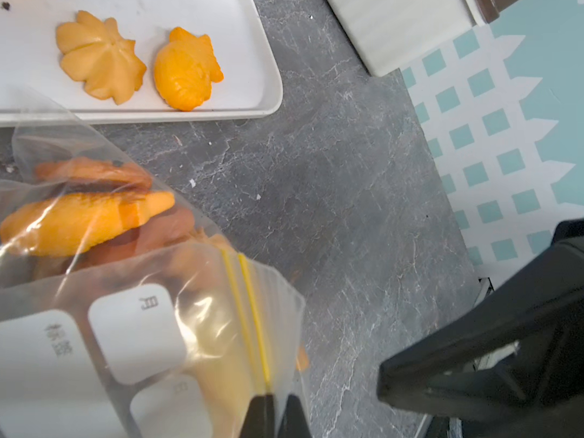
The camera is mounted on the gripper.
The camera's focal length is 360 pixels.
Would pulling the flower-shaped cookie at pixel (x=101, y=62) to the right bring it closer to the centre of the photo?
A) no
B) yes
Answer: B
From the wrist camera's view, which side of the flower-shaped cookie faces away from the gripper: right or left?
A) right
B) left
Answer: B
